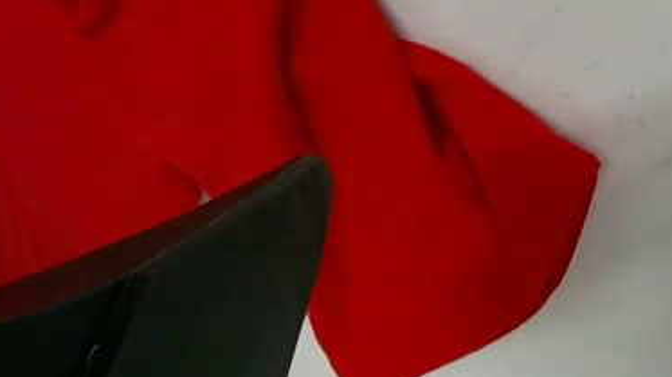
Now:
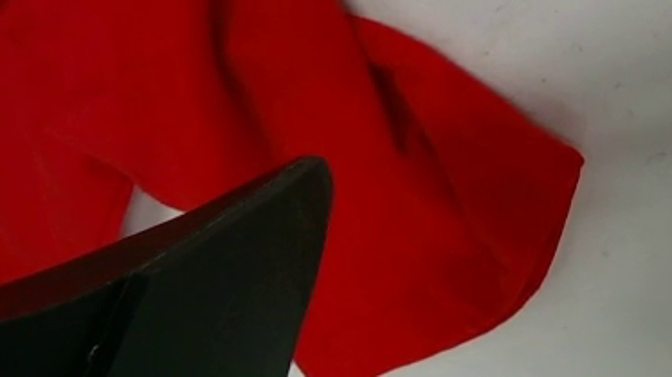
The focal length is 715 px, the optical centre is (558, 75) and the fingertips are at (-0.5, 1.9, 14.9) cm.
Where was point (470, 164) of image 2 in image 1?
[499, 169]
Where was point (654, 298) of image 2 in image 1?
[667, 299]
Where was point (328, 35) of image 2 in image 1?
[380, 56]
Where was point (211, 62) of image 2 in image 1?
[278, 78]
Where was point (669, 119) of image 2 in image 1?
out of view
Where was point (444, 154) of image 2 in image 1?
[477, 160]
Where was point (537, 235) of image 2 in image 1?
[558, 234]
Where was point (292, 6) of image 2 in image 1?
[350, 30]
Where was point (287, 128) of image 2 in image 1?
[340, 139]
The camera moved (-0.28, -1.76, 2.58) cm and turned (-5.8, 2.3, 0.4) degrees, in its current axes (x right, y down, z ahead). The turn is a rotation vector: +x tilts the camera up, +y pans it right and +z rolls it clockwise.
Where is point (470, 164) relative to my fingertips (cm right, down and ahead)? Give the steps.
Same point in image 1: (499, 169)
Lens distortion: small
Without the rotation = (499, 169) rotated by (5.8, -2.3, -0.4) degrees = (471, 97)
Parallax in y = 97 - 164 = -67 px
Pixels from centre = 97 - 75 = 22 px
Depth = (focal length · move down - pixels from centre · move ahead) / parallax = (715 · (-1.76) - 22 · 2.58) / (-67) = (-1258.4 - 56.76) / (-67) = -1315.16 / (-67) = 19.6 cm
Right of the camera = (x - centre x) · depth / focal length = (470 - 558) · 19.6 / 715 = -2.4 cm
Down from the camera = (y - centre y) · depth / focal length = (164 - 75) · 19.6 / 715 = 2.4 cm
Offset = (right, down, depth) - fingertips = (-2.4, 2.4, 19.6) - (-0.5, 1.9, 14.9) = (-1.9, 0.5, 4.7) cm
Would closing now pinch that exact spot? no
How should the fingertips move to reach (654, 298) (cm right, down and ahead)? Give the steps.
Same point in image 1: (667, 299)
Lens distortion: small
Without the rotation = (667, 299) rotated by (5.8, -2.3, -0.4) degrees = (637, 220)
Parallax in y = 220 - 298 = -78 px
Pixels from centre = 220 - 75 = 145 px
Depth = (focal length · move down - pixels from centre · move ahead) / parallax = (715 · (-1.76) - 145 · 2.58) / (-78) = (-1258.4 - 374.1) / (-78) = -1632.5 / (-78) = 20.9 cm
Right of the camera = (x - centre x) · depth / focal length = (654 - 558) · 20.9 / 715 = 2.8 cm
Down from the camera = (y - centre y) · depth / focal length = (298 - 75) · 20.9 / 715 = 6.5 cm
Offset = (right, down, depth) - fingertips = (2.8, 6.5, 20.9) - (-0.5, 1.9, 14.9) = (3.3, 4.6, 6.0) cm
Would closing now pinch that exact spot? no
